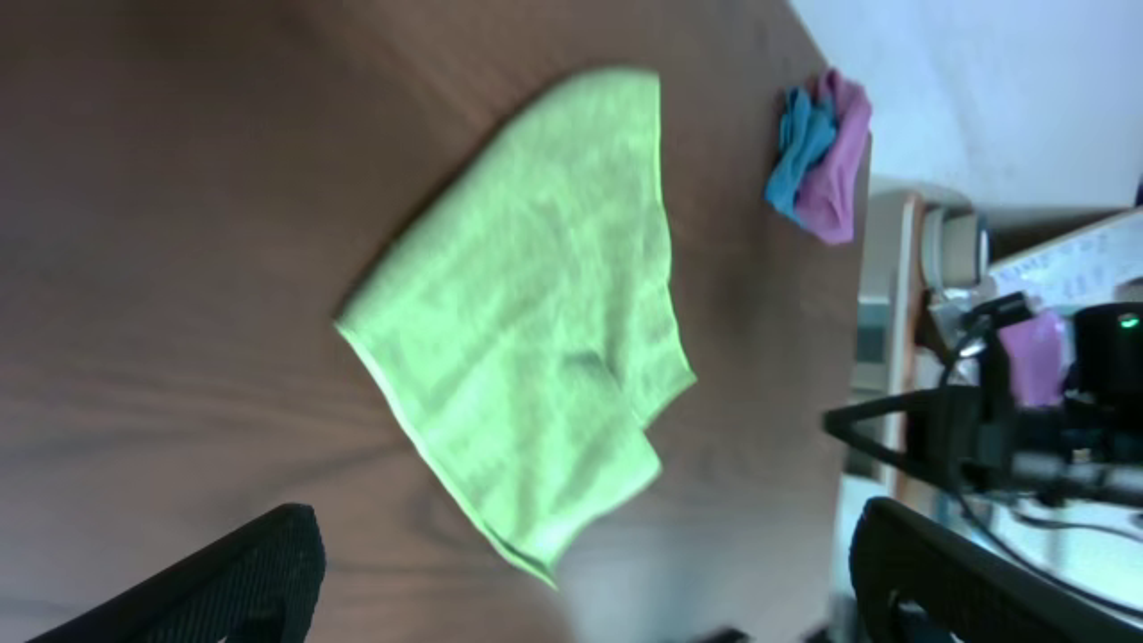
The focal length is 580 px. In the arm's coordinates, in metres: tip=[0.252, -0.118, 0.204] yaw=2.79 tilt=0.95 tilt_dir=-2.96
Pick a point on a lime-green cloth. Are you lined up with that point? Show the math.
Lime-green cloth: at (506, 324)
Spot straight below the gripper: (162, 393)
Offset right in the image ≈ 0.182 m
Offset up in the image ≈ 0.025 m
Image right, in the arm's axes = (cos(yaw), sin(yaw)) = (cos(2.79), sin(2.79)) = (-0.939, 0.344)
Image up, in the arm's axes = (-sin(yaw), cos(yaw)) = (-0.344, -0.939)
Move = offset right * image right + offset up * image up = 0.182 * (-0.939, 0.344) + 0.025 * (-0.344, -0.939) = (-0.179, 0.039) m
New position = tip + move = (0.252, -0.118) + (-0.179, 0.039) = (0.073, -0.079) m
Length of the move = sqrt((-0.179)^2 + 0.039^2) = 0.183 m
Lined up (within 0.02 m)? 0.183 >= 0.02, so no
